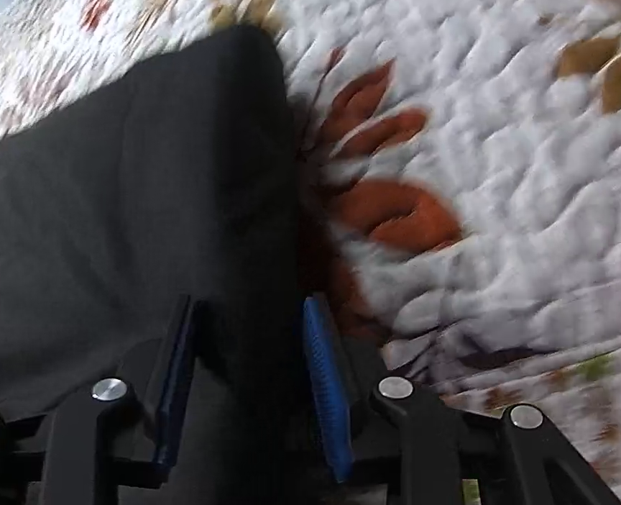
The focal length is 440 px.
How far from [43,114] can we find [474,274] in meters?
0.39

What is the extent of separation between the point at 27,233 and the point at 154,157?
8.1 centimetres

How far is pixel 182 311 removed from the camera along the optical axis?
10.7cm

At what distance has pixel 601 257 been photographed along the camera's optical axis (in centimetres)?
12.5

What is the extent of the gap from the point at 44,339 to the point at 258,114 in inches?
4.93

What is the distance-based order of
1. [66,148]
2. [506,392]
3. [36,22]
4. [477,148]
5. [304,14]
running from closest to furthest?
[506,392] < [477,148] < [66,148] < [304,14] < [36,22]

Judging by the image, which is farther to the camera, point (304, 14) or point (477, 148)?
point (304, 14)

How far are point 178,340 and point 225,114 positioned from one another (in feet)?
0.27

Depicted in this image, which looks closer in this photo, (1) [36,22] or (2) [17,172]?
(2) [17,172]

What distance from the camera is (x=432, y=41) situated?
176mm

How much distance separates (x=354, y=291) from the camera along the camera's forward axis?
16.0cm

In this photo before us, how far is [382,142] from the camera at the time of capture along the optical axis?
6.85 inches

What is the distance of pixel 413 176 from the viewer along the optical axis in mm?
164

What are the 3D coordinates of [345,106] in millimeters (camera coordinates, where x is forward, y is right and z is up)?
(188, 16, 64)

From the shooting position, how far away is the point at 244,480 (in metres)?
0.11

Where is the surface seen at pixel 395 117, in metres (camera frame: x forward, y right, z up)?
(0.174, 0.036, 0.054)

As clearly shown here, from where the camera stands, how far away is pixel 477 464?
0.244 feet
